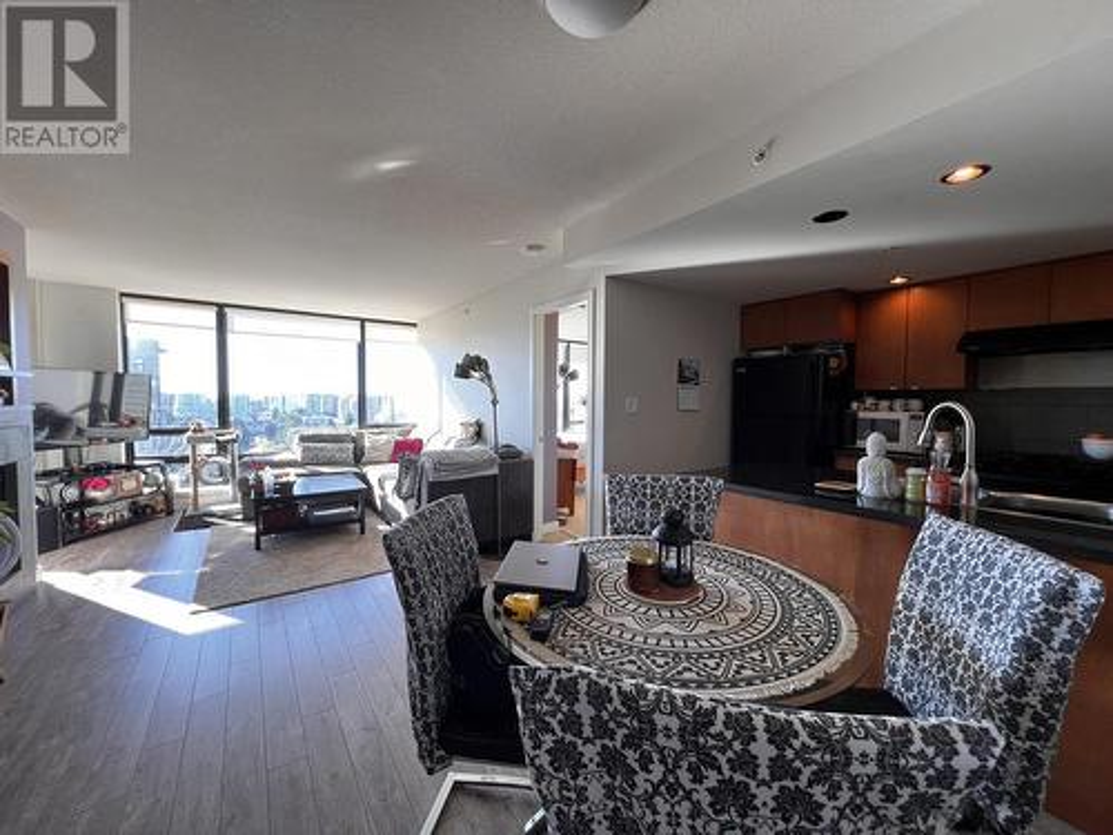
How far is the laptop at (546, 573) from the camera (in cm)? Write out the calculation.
Edge pixels: (494, 575), (588, 575)
Actual size: about 25.8 cm
Apparent size = 588 - 494 = 94 px
Focal length: about 470 px
Distance from the camera = focal length * actual size / apparent size = 470 * 25.8 / 94 = 129.0 cm
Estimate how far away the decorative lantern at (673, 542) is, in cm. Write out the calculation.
Edge pixels: (673, 507), (673, 586)
Actual size: about 21.9 cm
Apparent size = 586 - 507 = 79 px
Distance from the camera = focal length * actual size / apparent size = 470 * 21.9 / 79 = 130.3 cm
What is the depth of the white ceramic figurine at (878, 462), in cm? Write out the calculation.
Edge pixels: (878, 431), (878, 499)
Actual size: about 28.8 cm
Apparent size = 499 - 431 = 68 px
Distance from the camera = focal length * actual size / apparent size = 470 * 28.8 / 68 = 199.1 cm
